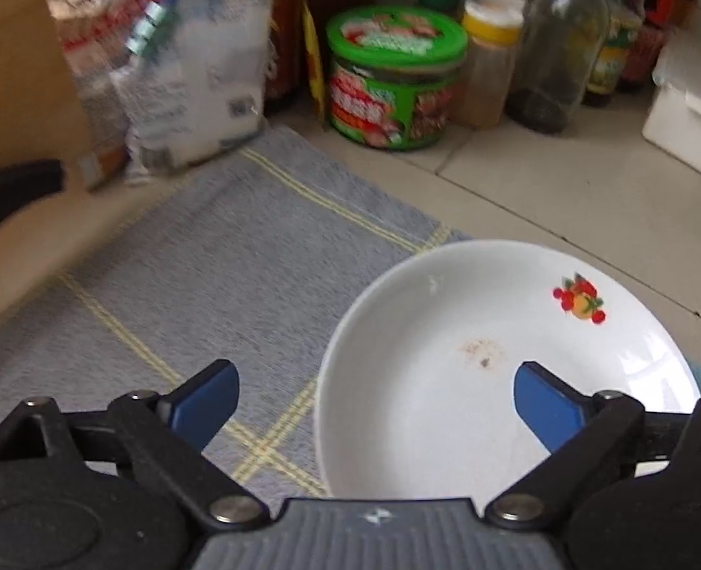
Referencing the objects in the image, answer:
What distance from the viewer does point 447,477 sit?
0.195 m

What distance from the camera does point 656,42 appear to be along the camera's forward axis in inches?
16.12

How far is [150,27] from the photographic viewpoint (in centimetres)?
23.9

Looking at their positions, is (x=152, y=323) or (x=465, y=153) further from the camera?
(x=465, y=153)

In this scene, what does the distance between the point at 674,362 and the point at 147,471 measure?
9.17 inches

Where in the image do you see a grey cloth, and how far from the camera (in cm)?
(176, 272), 26.7 cm

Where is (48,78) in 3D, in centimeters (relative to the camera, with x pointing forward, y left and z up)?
(21.3, 17.2, 11.1)

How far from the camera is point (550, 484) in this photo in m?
0.064

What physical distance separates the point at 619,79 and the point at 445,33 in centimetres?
28.1

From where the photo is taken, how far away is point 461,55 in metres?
0.308

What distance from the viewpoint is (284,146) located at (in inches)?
12.60

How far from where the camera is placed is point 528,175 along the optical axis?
0.351 meters

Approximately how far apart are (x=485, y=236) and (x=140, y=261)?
219mm

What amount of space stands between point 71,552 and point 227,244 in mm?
245

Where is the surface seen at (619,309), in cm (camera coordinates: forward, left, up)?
(22.3, -14.0, -1.5)

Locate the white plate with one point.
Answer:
(448, 336)

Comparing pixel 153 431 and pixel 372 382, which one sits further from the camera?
pixel 372 382

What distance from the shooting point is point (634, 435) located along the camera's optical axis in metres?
0.081

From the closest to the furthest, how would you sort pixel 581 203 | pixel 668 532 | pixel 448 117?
pixel 668 532
pixel 581 203
pixel 448 117
